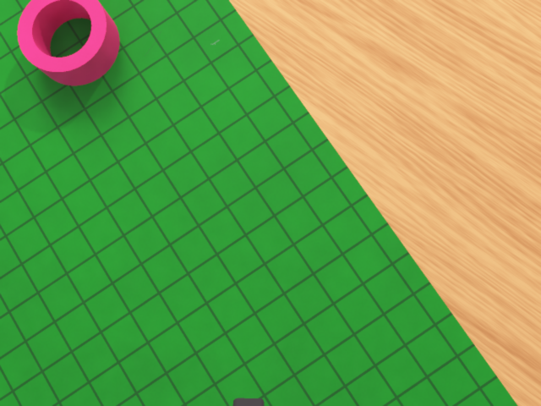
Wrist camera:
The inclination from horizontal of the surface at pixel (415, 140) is 0°.
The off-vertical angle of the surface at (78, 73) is 0°.
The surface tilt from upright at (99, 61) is 0°.
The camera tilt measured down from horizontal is 81°.
